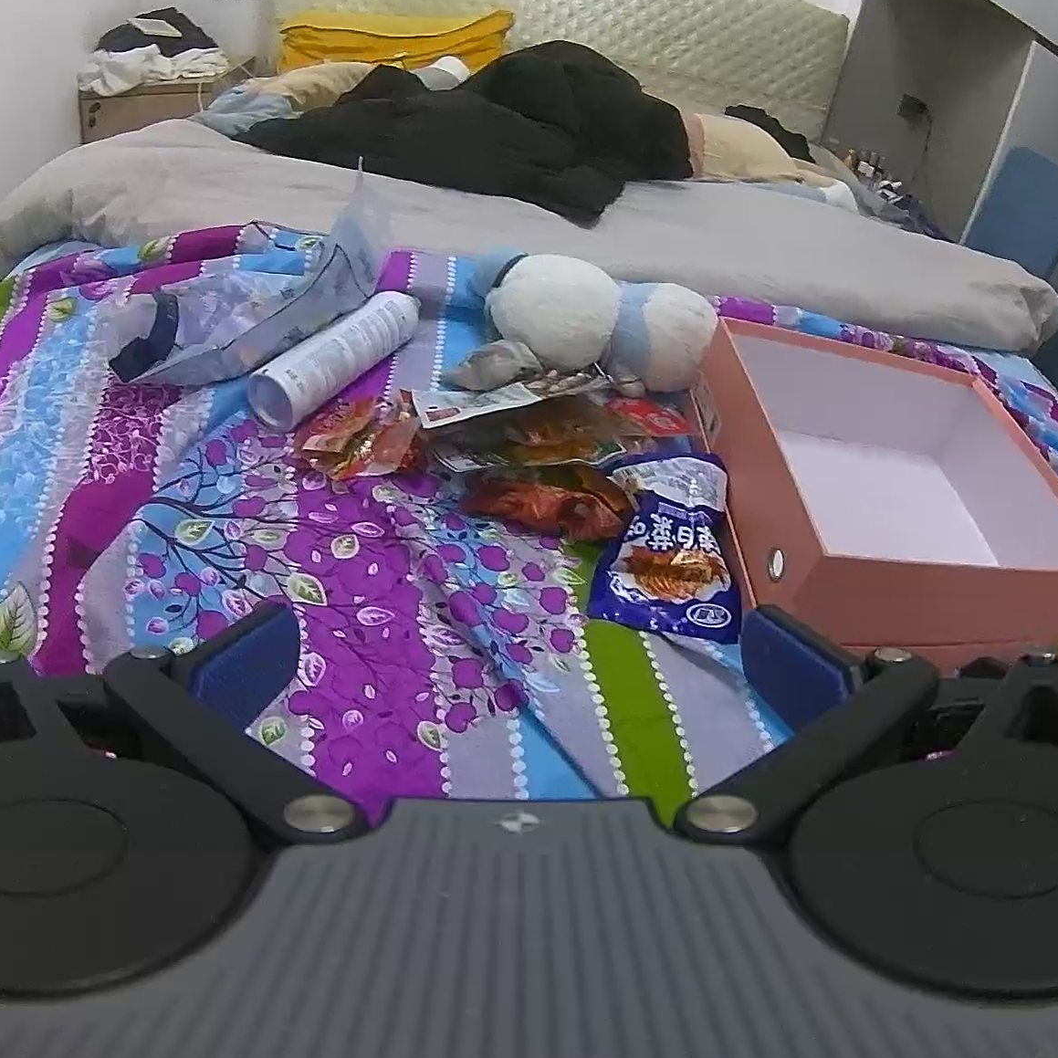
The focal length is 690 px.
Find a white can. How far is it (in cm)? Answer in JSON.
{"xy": [336, 359], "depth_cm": 59.2}
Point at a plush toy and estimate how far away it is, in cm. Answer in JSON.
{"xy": [598, 322], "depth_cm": 65.4}
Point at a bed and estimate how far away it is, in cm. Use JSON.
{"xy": [361, 571], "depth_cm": 45.4}
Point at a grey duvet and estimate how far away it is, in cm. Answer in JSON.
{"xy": [432, 198], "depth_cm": 86.6}
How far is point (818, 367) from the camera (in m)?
0.645
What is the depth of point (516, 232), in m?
0.840
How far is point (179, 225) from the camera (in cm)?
71.8
